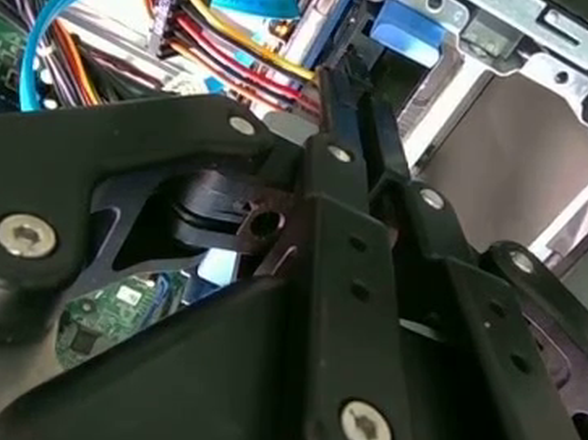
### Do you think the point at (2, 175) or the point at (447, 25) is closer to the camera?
The point at (2, 175).

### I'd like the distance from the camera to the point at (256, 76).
Approximately 15.5 cm.

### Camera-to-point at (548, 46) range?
Approximately 13.7 cm.

